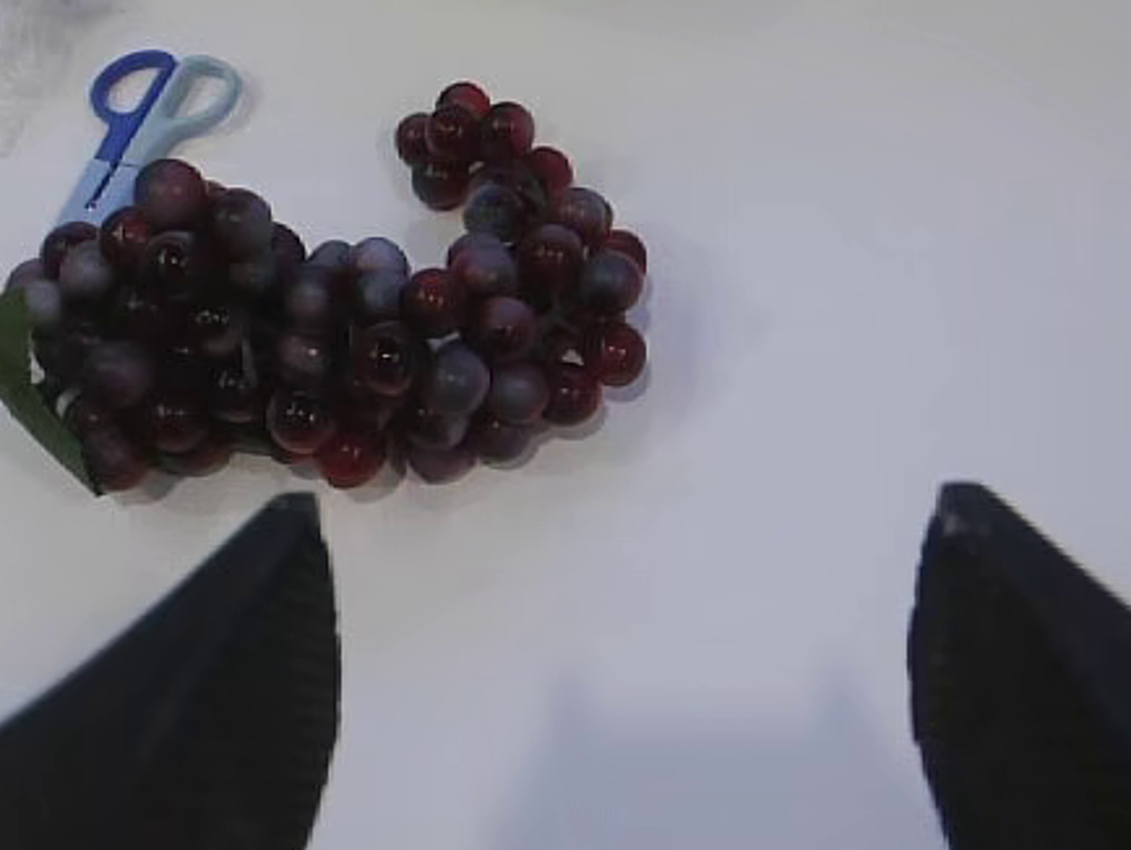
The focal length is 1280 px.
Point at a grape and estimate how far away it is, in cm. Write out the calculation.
Pixel: (170, 194)
Edge pixels: (134, 195), (207, 195)
Size in pixels = 207 − 134 = 73 px
Physical size ≈ 1.8 cm
Distance from the camera = focal length × physical size ÷ size in pixels = 1280 × 1.8 ÷ 73 = 31.6 cm
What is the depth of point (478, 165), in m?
0.418
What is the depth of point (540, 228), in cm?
37.1
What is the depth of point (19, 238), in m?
0.419
